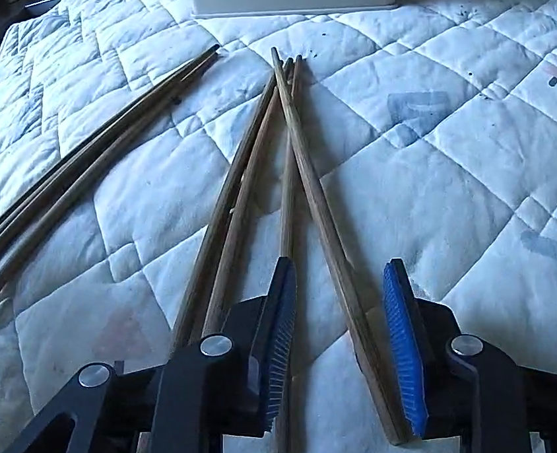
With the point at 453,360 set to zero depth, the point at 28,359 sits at 8 cm.
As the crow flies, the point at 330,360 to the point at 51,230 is 16 cm.
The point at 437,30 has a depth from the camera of 27 cm.
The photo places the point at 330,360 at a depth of 14 cm.
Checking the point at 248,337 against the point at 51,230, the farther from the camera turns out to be the point at 51,230.
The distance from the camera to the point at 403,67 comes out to 24 cm.
